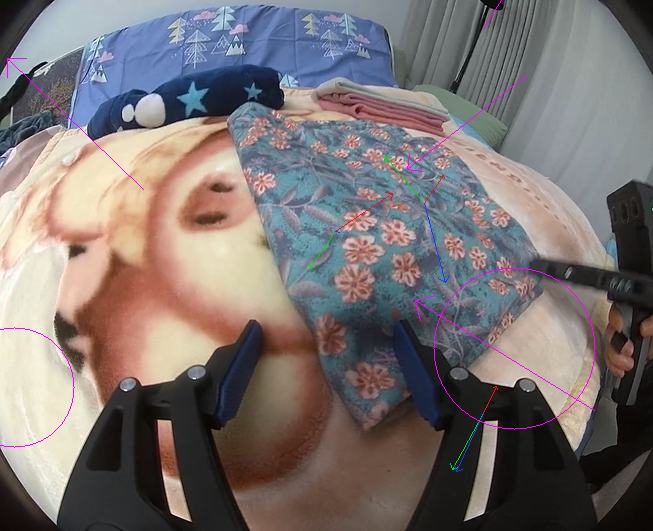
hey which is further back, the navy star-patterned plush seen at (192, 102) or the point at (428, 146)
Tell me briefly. The navy star-patterned plush seen at (192, 102), by depth.
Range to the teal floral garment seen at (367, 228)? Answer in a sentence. Its depth is about 5 in.
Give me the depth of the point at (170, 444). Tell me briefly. 3 in, roughly.
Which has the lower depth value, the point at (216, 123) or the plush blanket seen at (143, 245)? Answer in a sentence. It looks like the plush blanket seen at (143, 245) is nearer.
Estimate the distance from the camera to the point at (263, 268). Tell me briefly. Approximately 6 in.
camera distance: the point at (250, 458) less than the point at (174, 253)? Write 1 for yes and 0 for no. 1
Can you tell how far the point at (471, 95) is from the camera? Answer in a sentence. I'd say 37 in.
